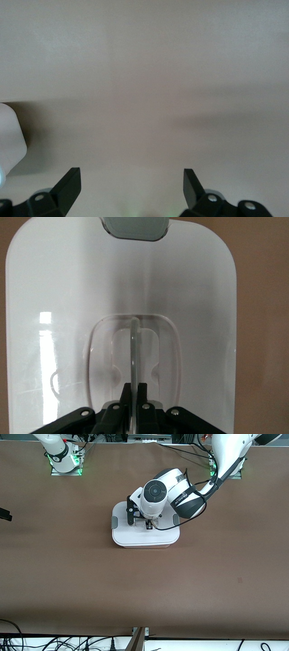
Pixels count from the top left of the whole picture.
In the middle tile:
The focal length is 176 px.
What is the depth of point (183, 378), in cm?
21.0
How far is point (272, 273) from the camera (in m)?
0.38
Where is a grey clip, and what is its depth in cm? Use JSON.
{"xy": [135, 226], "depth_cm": 19.6}
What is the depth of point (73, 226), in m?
0.18
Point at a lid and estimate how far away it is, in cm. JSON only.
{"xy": [59, 285], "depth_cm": 18.2}
